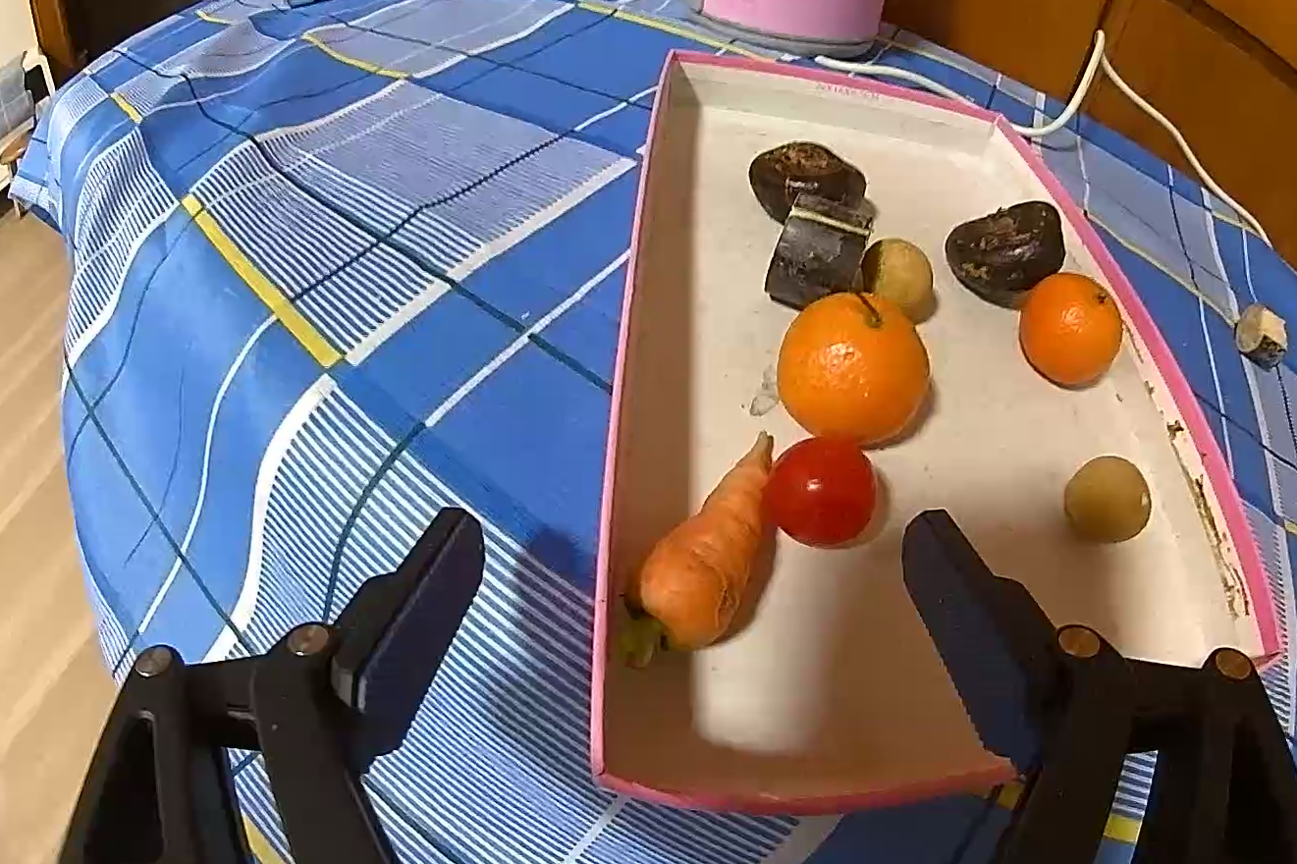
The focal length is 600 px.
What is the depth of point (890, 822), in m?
0.100
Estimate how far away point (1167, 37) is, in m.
0.355
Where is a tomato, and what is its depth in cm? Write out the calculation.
Location: (819, 493)
Opposite edges: (764, 489), (876, 495)
Span in pixels = sqrt((876 - 764)^2 + (495 - 489)^2) = 112 px
Physical span ≈ 2.6 cm
Depth = focal length * physical span / span in pixels = 600 * 2.6 / 112 = 13.9 cm
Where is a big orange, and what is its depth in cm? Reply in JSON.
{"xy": [851, 359], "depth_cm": 14.4}
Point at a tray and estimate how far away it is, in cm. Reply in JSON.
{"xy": [824, 706], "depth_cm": 11.4}
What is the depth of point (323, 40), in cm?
35.5
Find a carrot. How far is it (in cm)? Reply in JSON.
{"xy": [687, 590], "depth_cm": 10.9}
